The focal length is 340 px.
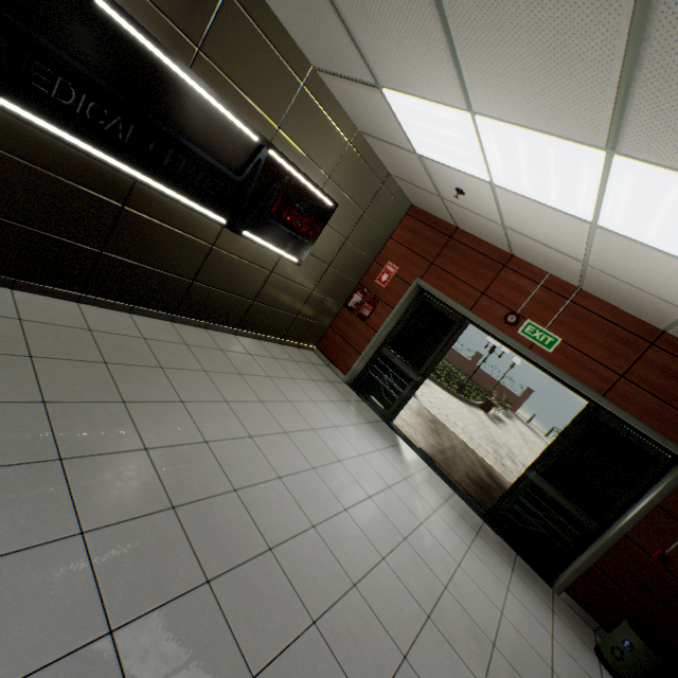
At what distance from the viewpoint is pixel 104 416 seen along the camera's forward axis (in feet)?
8.00

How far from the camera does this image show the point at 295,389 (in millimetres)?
4738

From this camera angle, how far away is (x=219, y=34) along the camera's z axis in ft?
9.58

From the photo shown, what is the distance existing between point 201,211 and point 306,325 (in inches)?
114

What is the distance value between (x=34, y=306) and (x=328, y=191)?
3528 mm

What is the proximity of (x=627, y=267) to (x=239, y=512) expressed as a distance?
400 cm

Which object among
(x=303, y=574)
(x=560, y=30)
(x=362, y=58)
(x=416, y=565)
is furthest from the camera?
(x=416, y=565)

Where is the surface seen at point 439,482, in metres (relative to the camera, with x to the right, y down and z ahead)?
(1.46, 2.10, 4.95)

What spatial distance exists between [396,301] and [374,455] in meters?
2.70

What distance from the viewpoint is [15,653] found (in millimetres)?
1281

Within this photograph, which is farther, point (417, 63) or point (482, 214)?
point (482, 214)

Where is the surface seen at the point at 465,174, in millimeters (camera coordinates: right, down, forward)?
(1338, -1741, 3582)

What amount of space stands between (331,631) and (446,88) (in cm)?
374

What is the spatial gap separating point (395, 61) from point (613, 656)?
19.3ft

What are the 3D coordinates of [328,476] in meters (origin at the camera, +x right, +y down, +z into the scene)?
(-0.10, 1.40, 3.46)

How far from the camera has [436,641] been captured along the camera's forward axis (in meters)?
2.49

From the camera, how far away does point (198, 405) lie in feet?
10.4

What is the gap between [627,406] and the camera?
4109 millimetres

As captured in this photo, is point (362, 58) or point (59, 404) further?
point (362, 58)

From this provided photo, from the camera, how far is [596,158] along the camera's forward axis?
7.07 ft

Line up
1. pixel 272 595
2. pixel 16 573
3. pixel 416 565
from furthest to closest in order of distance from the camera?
pixel 416 565, pixel 272 595, pixel 16 573

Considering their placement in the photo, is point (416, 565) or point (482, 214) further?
point (482, 214)

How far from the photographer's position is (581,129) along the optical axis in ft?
6.64
